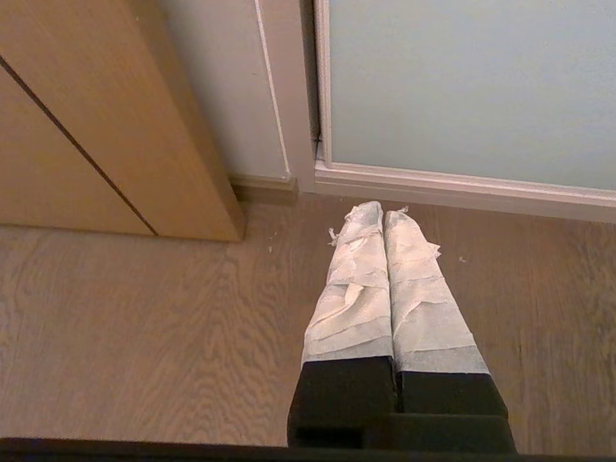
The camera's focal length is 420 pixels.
Is the surface at (608, 133) less than 1000 millimetres away from where the picture was taken?
Options: No | Yes
Answer: Yes
Need the farther of the wardrobe located at (76, 115) and the surface at (174, 424) from the camera.
Options: the surface at (174, 424) | the wardrobe located at (76, 115)
Answer: the surface at (174, 424)
Can you tell how far the surface at (120, 415) is from the camera?
Options: 322 millimetres | 459 millimetres | 226 millimetres | 653 millimetres
Answer: 653 millimetres
